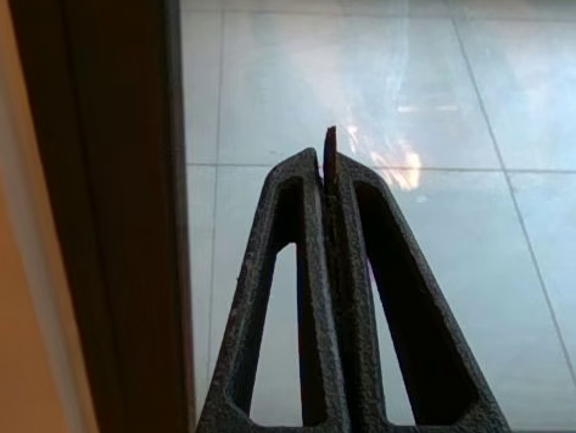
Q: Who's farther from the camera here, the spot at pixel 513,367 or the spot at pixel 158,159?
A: The spot at pixel 513,367 is deeper.
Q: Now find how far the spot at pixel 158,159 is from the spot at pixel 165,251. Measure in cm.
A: About 11.3 centimeters.
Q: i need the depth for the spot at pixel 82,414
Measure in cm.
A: I'd estimate 83.3 centimeters.
